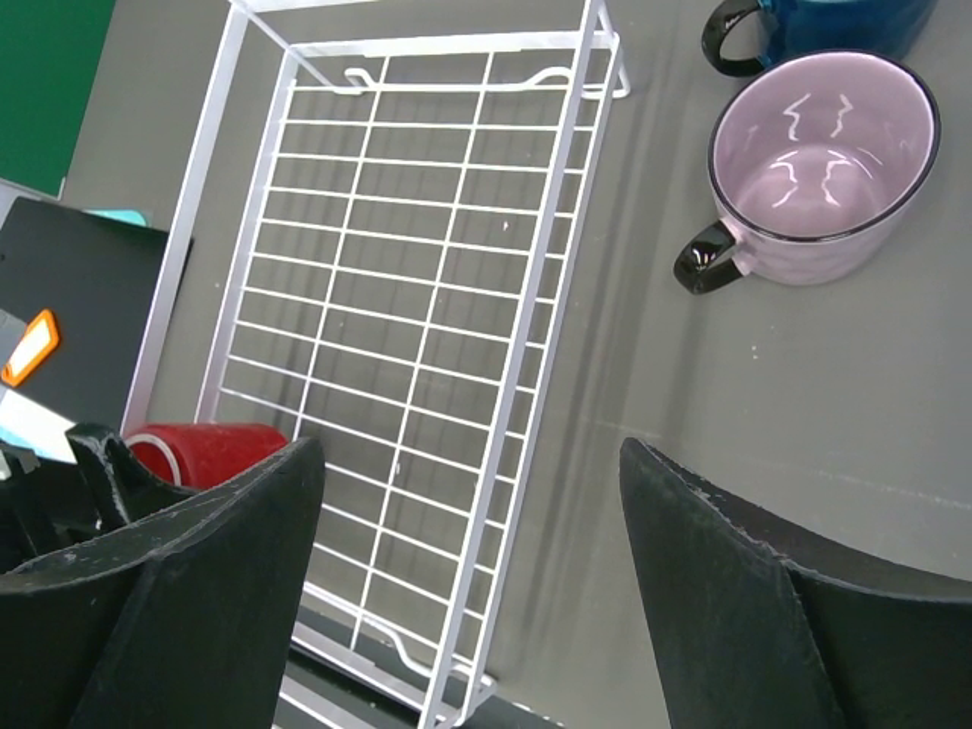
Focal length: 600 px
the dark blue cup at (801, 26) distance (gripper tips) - 283 mm
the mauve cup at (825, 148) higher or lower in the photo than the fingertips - higher
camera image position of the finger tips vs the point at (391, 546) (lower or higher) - higher
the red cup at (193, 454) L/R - left
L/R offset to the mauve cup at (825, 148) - right 194 mm
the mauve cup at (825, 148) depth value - 328 mm
